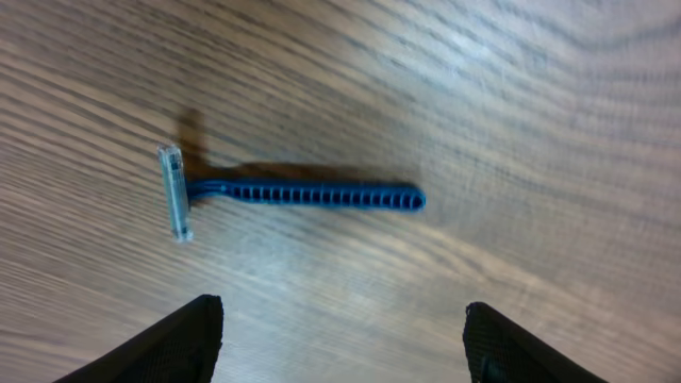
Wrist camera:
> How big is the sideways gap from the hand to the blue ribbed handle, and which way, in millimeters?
Left: 6 mm
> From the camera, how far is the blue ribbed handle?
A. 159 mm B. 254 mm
A
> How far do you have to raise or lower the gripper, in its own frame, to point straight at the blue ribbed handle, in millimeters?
Up: 1 mm
